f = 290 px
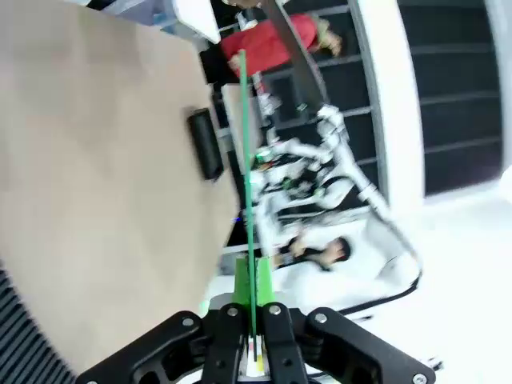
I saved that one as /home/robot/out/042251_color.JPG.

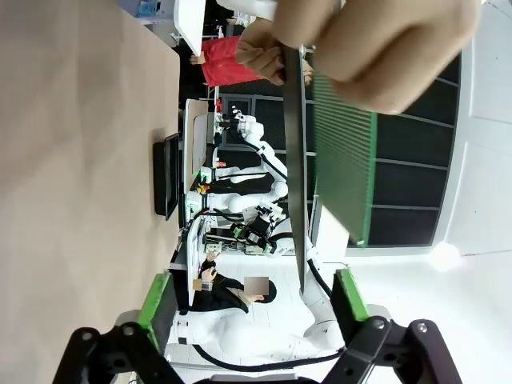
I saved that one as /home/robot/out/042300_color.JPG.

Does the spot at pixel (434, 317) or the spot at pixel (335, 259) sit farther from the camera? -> the spot at pixel (335, 259)
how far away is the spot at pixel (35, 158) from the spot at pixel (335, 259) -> 5.35 m
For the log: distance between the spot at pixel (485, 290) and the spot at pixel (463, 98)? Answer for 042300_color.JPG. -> 3.55 m
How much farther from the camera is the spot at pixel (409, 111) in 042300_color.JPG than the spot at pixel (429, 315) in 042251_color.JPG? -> 1.77 m
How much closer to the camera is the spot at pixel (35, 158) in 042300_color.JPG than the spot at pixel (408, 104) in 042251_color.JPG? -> 3.75 m
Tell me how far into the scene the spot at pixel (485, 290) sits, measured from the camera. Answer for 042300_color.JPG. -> 3.70 m
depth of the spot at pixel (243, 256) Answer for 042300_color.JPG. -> 5.17 m
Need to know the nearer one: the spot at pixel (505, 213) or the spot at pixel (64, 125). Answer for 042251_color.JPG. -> the spot at pixel (64, 125)
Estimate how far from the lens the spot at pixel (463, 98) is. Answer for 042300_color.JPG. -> 4.28 m
